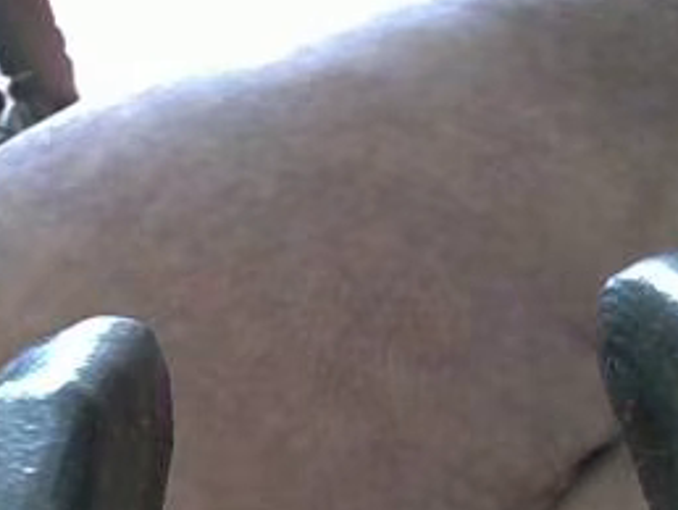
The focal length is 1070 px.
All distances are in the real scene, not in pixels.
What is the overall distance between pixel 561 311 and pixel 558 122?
8.9 centimetres

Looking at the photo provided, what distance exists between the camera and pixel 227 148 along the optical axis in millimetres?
418

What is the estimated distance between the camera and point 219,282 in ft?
1.218

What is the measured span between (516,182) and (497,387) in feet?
0.295

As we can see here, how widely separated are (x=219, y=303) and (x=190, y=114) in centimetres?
10.6

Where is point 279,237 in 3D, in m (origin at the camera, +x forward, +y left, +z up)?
(0.388, 0.022, 0.006)

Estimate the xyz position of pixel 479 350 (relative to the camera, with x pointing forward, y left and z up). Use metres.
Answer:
(0.390, -0.051, -0.036)

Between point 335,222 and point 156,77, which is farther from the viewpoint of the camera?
point 156,77

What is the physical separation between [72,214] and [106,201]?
0.014 meters

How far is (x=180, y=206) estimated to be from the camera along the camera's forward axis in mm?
394

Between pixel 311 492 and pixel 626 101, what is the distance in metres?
0.243

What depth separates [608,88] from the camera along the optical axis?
482mm

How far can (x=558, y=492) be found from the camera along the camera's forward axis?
0.405 meters

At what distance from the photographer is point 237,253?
0.381 m

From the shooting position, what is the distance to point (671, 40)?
51.6cm

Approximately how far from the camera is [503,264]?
411mm

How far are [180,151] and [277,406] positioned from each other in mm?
120

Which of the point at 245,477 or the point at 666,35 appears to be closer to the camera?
the point at 245,477

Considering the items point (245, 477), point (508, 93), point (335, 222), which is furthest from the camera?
point (508, 93)

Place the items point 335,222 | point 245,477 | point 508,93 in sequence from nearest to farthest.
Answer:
point 245,477 < point 335,222 < point 508,93

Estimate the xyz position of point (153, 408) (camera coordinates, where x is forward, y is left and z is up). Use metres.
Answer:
(0.094, 0.017, -0.014)

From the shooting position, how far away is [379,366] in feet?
1.211
